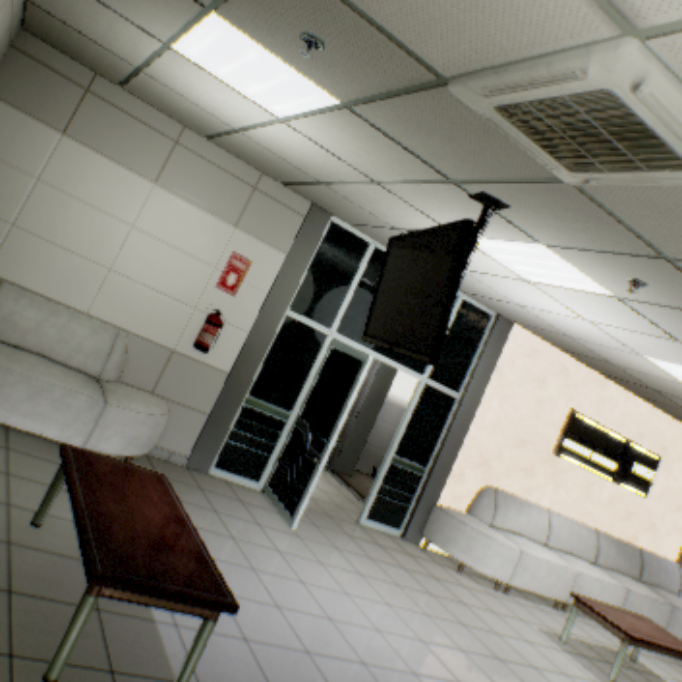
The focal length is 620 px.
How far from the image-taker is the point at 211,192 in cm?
647

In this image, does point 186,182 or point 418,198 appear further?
point 186,182

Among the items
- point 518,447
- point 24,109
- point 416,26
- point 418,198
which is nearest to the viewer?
point 416,26

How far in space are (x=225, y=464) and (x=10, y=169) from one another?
3.94m

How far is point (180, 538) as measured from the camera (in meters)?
3.75

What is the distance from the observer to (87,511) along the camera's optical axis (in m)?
3.47

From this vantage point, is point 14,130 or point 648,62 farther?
point 14,130

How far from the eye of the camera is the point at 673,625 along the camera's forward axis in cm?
1064

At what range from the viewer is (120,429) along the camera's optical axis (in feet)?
18.8

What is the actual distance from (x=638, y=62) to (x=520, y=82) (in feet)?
1.70

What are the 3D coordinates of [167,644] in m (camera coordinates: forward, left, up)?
(3.75, 0.99, -1.66)

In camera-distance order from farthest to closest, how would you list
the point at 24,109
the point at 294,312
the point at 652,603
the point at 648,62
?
the point at 652,603
the point at 294,312
the point at 24,109
the point at 648,62

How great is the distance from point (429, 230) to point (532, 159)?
2.93ft

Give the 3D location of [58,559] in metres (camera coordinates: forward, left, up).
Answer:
(3.98, 1.75, -1.30)

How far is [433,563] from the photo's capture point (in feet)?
27.6

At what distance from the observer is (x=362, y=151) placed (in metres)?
4.47

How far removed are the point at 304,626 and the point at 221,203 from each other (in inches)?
160

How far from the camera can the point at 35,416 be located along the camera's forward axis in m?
5.27

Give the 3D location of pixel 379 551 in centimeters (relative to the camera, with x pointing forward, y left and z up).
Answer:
(769, -42, -235)

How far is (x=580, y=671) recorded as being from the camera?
23.5 ft

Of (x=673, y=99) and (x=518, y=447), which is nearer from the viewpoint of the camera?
(x=673, y=99)

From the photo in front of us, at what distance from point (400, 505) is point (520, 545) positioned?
5.36ft

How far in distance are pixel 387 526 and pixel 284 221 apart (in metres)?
4.32
